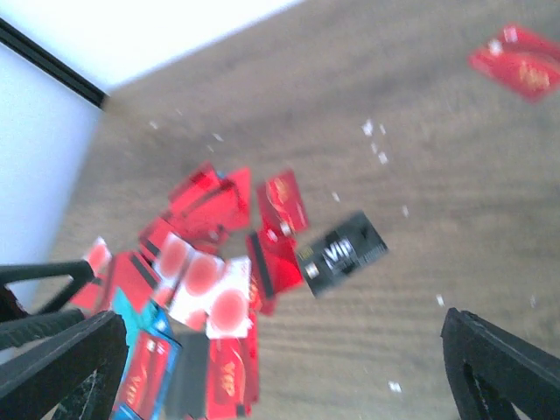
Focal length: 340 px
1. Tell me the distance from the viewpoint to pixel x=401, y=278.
30.1 centimeters
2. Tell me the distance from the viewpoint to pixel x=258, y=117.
48.3 centimeters
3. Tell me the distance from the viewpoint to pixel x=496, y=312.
25.6 centimeters
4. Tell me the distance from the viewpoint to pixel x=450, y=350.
9.1 centimeters
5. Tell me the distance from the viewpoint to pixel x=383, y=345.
28.8 centimeters
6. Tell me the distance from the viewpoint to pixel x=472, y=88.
33.5 centimeters
